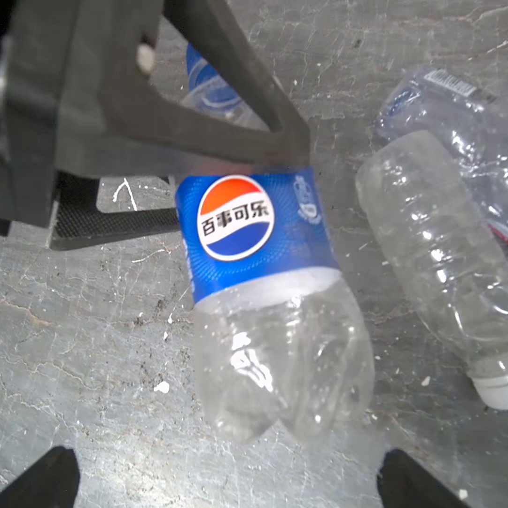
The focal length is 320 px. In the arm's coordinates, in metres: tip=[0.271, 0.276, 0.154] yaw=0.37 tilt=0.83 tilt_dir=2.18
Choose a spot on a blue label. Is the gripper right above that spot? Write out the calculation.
Blue label: pixel (252, 224)
Where the gripper would land: (273, 425)
Error right in the picture ≈ 0.013 m (measured in the arm's xy plane; from this camera angle, the point appears left of the landing spot)
Error up in the picture ≈ 0.066 m
Picture right, in the arm's axes = (cos(yaw), sin(yaw)) = (cos(0.37), sin(0.37)) = (0.932, 0.362)
Picture up, in the arm's axes = (-sin(yaw), cos(yaw)) = (-0.362, 0.932)
Move = error right × picture right + error up × picture up = 0.013 × (0.932, 0.362) + 0.066 × (-0.362, 0.932) = (-0.012, 0.066) m
New position = tip + move = (0.271, 0.276) + (-0.012, 0.066) = (0.259, 0.342) m
Distance to move = √((-0.012)² + 0.066²) = 0.067 m
Lined up (within 0.02 m)? 0.067 ≥ 0.02, so no
